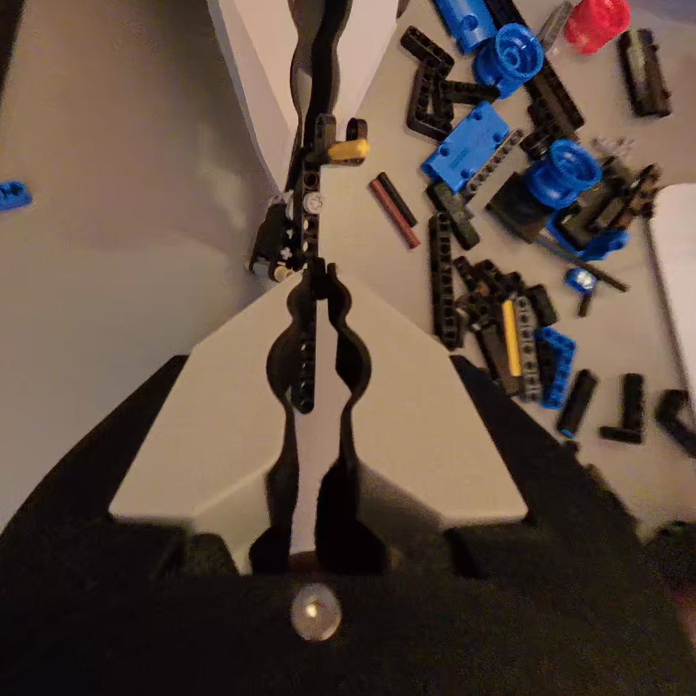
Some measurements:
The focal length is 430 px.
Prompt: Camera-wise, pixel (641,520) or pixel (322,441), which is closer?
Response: Pixel (322,441)

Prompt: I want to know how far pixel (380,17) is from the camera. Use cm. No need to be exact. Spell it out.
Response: Fourteen centimetres

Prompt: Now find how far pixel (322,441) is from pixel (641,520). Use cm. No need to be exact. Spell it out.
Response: Nineteen centimetres

